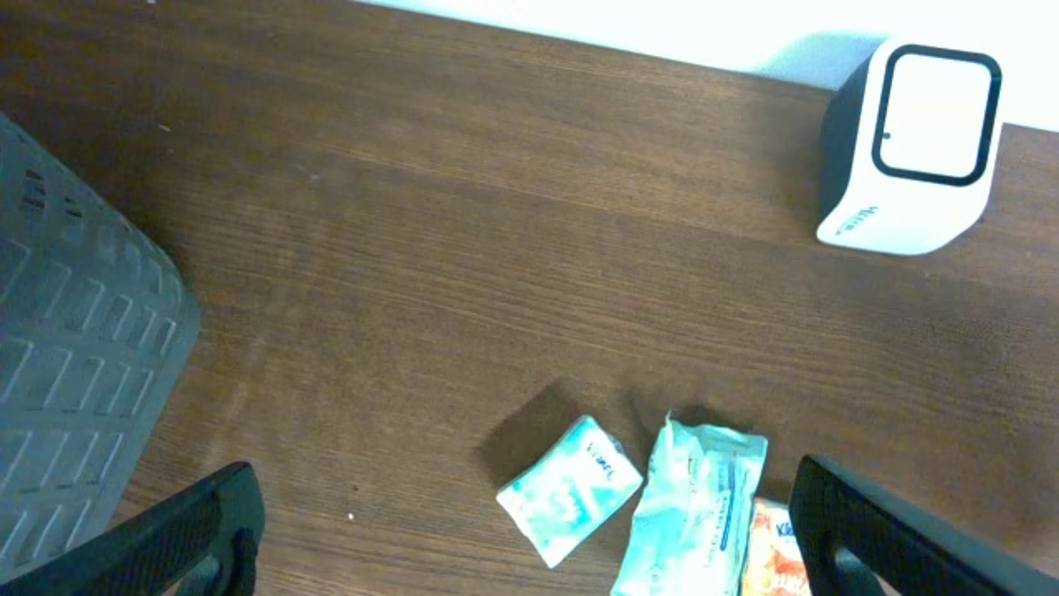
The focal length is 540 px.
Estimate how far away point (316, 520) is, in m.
0.335
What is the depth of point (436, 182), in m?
0.408
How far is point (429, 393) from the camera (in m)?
0.361
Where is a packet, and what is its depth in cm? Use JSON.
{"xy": [568, 494], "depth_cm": 31.6}
